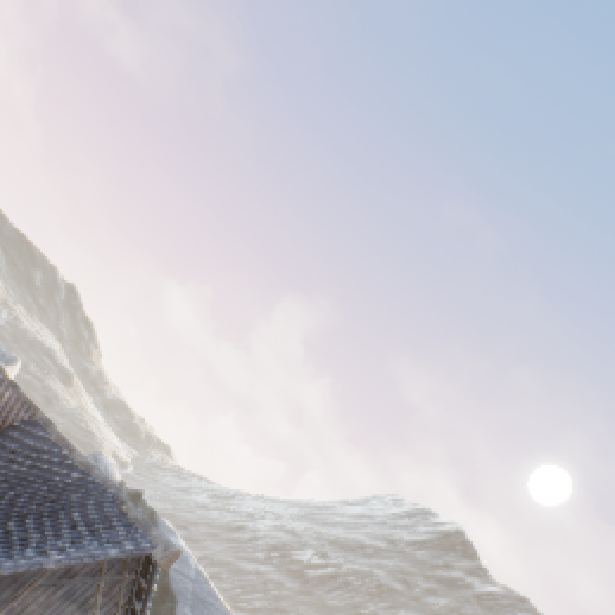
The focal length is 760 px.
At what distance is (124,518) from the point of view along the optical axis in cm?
1289

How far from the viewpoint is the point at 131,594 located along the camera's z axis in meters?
12.4

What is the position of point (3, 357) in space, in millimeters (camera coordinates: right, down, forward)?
(-14254, 2548, 34664)

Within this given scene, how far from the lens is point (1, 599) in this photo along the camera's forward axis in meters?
11.1

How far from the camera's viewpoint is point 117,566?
40.0 ft

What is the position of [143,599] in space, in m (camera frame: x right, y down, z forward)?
(-2.82, 5.06, 12.24)

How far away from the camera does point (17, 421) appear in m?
17.3

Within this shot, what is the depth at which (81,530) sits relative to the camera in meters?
12.2

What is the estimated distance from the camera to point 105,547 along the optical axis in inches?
462

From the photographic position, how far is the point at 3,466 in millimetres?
14635

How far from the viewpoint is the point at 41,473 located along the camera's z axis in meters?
14.4
